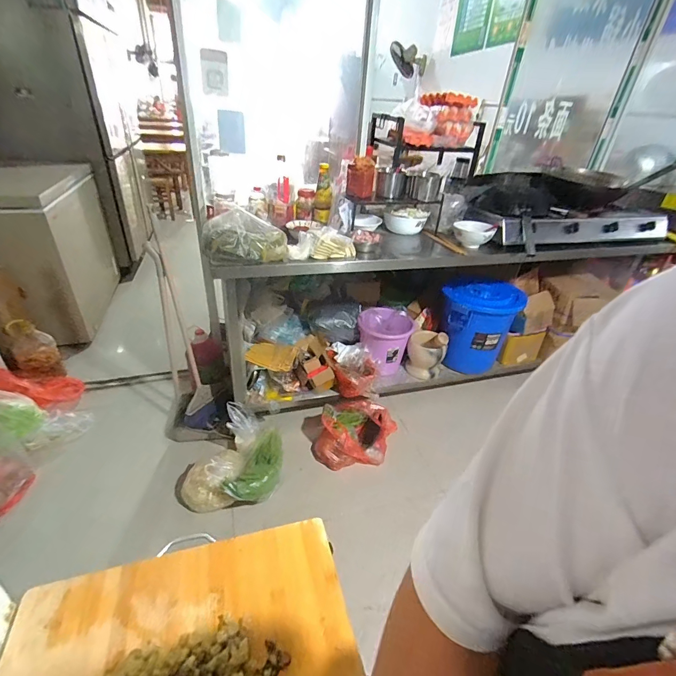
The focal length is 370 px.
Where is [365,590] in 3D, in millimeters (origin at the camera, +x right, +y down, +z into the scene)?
(85, 784, 1149)

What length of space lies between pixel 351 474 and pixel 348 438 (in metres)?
0.14

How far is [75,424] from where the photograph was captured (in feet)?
5.20

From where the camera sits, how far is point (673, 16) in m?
1.73

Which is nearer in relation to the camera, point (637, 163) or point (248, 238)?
point (248, 238)

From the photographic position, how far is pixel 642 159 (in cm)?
212.4

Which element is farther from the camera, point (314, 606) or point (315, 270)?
point (315, 270)

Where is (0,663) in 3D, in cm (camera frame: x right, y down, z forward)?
(-37.9, 36.5, 41.5)

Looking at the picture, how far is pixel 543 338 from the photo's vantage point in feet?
6.05

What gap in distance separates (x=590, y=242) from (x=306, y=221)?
1227mm

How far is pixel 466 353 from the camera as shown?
1.78 metres

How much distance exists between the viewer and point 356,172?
4.745 feet

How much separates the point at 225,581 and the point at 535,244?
1.61 m

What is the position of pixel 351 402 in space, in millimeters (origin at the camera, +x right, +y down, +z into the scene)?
(58, 287, 1636)

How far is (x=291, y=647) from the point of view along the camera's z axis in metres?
0.44

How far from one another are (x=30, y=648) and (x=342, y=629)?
1.178 ft

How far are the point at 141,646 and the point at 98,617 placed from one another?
6.9 cm

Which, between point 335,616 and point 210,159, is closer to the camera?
point 335,616

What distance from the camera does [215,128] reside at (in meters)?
1.35

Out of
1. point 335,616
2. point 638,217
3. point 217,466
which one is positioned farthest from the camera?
point 638,217

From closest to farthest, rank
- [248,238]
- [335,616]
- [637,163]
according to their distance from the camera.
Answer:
1. [335,616]
2. [248,238]
3. [637,163]

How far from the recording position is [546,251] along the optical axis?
5.101 feet

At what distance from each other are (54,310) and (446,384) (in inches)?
79.08
